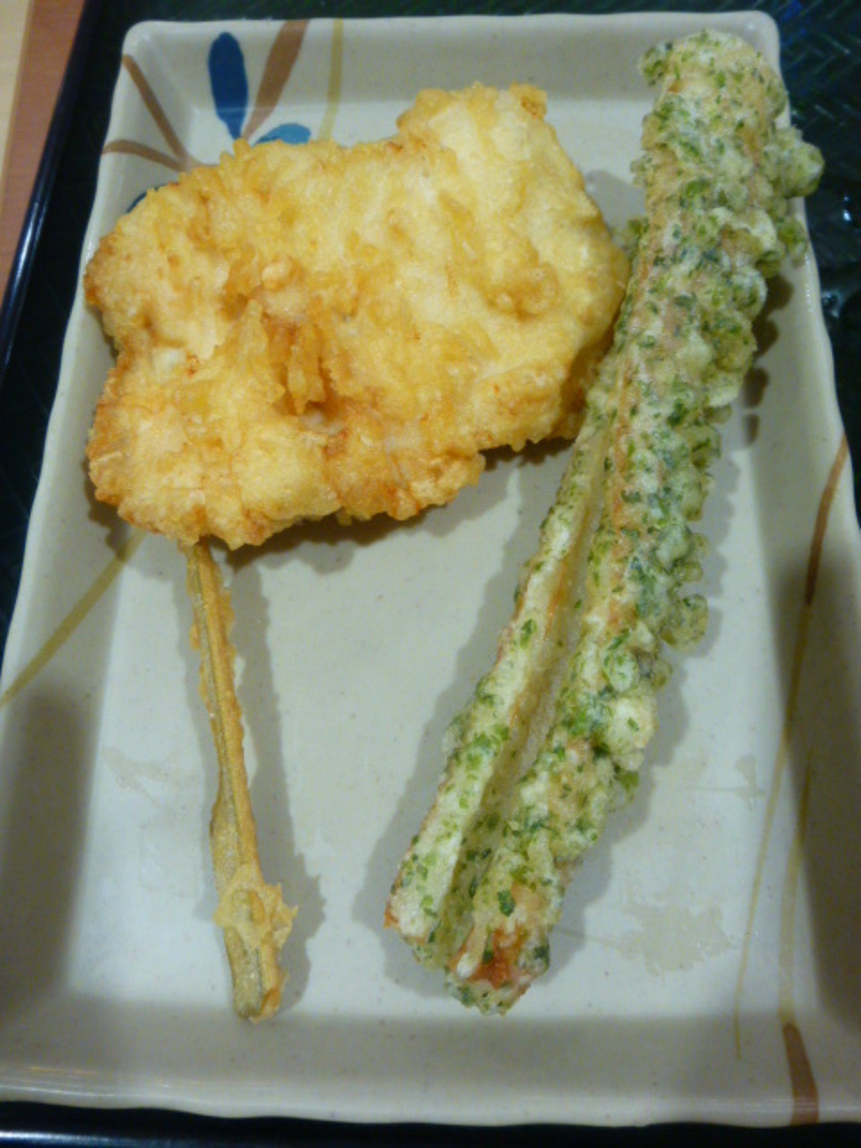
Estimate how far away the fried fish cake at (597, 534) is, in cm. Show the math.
Endpoints: (761, 60), (469, 1008)
Actual size: about 17.5 cm
Size in pixels = sqrt((761 - 469)^2 + (1008 - 60)^2) = 992 px
Focal length: about 830 px
Depth = focal length * actual size / size in pixels = 830 * 17.5 / 992 = 14.6 cm
